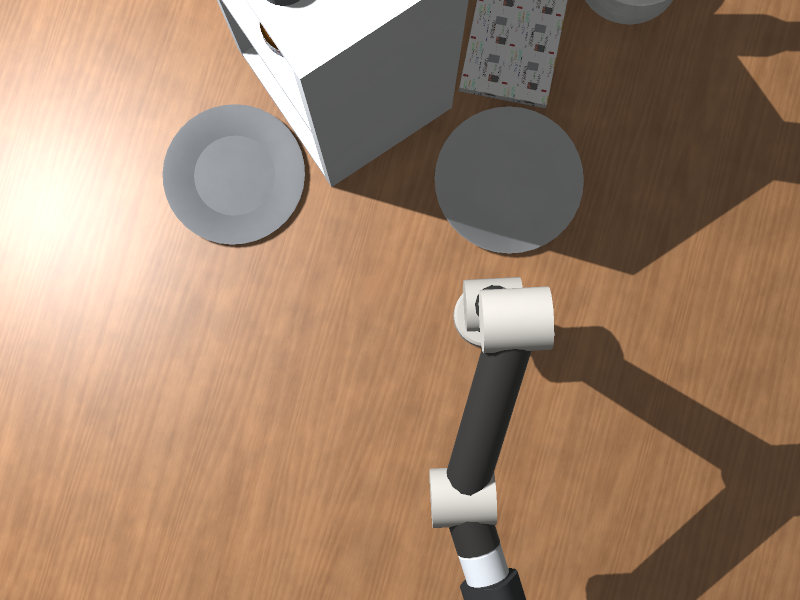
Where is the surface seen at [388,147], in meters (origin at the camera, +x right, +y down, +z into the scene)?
(-0.018, -0.240, 1.960)

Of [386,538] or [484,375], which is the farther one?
[386,538]

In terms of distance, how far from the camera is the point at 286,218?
6.391 ft

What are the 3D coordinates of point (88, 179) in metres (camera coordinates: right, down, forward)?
(-0.493, -0.191, 1.970)

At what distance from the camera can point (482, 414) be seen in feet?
4.804

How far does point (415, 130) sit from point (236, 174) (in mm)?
291

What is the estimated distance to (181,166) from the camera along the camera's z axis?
196.2cm

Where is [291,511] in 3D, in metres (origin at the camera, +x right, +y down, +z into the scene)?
(-0.167, 0.326, 1.917)

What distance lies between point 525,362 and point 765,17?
0.882m

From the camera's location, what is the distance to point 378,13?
1.366m

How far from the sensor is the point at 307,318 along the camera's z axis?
1947 millimetres

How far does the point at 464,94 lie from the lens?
1984 mm

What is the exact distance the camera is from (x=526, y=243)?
1942 mm

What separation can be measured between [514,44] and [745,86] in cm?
37.5

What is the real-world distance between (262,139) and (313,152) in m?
0.085

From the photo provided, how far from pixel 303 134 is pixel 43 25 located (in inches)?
18.01

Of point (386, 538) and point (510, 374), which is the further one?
point (386, 538)

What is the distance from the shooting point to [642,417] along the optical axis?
193.1cm

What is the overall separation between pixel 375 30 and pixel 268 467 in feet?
2.643

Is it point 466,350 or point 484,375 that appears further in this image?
point 466,350

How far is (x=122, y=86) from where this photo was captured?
198.6 cm
